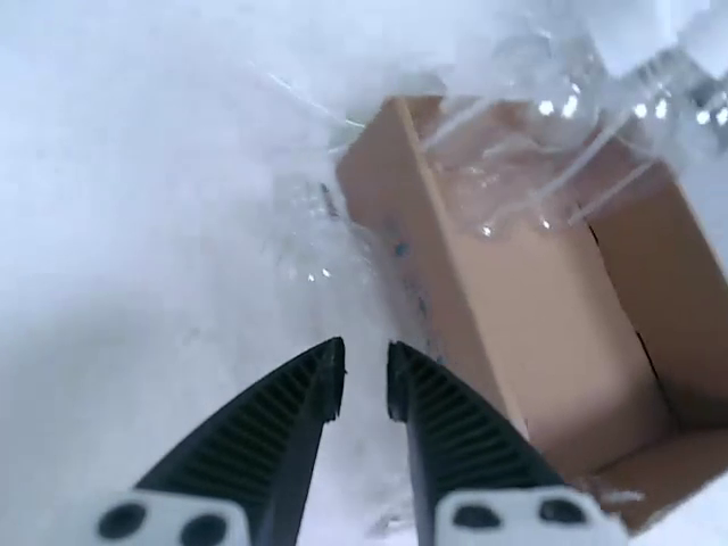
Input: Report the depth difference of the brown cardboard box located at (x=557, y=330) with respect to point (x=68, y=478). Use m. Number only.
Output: 0.12
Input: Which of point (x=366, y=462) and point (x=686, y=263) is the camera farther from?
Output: point (x=686, y=263)
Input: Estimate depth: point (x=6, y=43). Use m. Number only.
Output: 0.18
